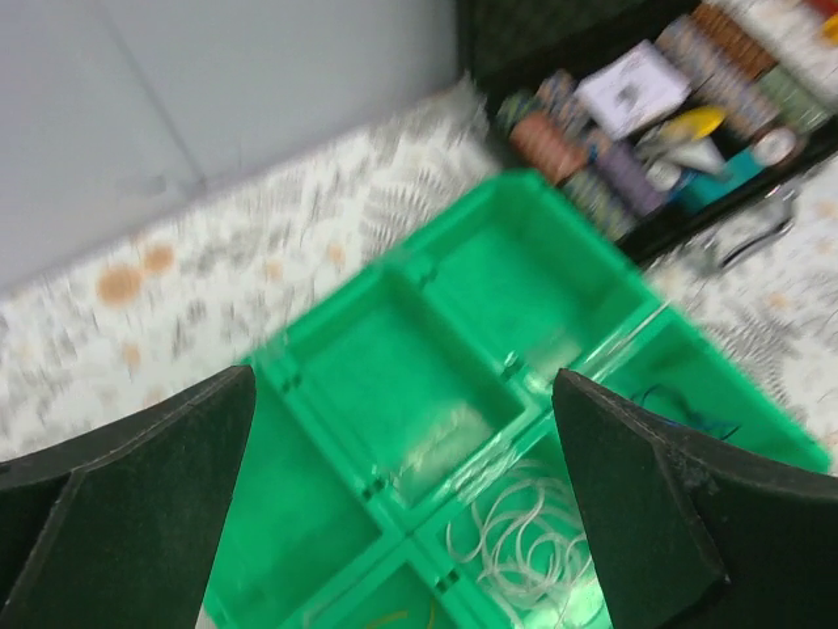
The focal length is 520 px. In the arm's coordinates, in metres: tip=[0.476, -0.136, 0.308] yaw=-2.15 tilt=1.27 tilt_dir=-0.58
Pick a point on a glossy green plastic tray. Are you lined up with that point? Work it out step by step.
Glossy green plastic tray: pixel (402, 393)
Spot straight below the gripper: (406, 477)
Offset right in the image ≈ -0.004 m
Offset up in the image ≈ 0.066 m
Image right, in the arm's axes = (cos(yaw), sin(yaw)) = (cos(-2.15), sin(-2.15)) = (-0.547, -0.837)
Image up, in the arm's axes = (-sin(yaw), cos(yaw)) = (0.837, -0.547)
Move = offset right × image right + offset up × image up = -0.004 × (-0.547, -0.837) + 0.066 × (0.837, -0.547) = (0.057, -0.033) m
Target = tip + move = (0.476, -0.136) + (0.057, -0.033) = (0.533, -0.169) m
Length of the move = √(0.057² + (-0.033)²) = 0.066 m
Lined up (within 0.02 m)? 0.066 ≥ 0.02, so no
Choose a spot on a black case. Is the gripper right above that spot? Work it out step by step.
Black case: pixel (516, 42)
Spot straight below the gripper: (406, 477)
Offset right in the image ≈ 0.098 m
Offset up in the image ≈ 0.374 m
Image right, in the arm's axes = (cos(yaw), sin(yaw)) = (cos(-2.15), sin(-2.15)) = (-0.547, -0.837)
Image up, in the arm's axes = (-sin(yaw), cos(yaw)) = (0.837, -0.547)
Move = offset right × image right + offset up × image up = 0.098 × (-0.547, -0.837) + 0.374 × (0.837, -0.547) = (0.259, -0.287) m
Target = tip + move = (0.476, -0.136) + (0.259, -0.287) = (0.735, -0.423) m
Length of the move = √(0.259² + (-0.287)²) = 0.387 m
Lined up (within 0.02 m)? 0.387 ≥ 0.02, so no
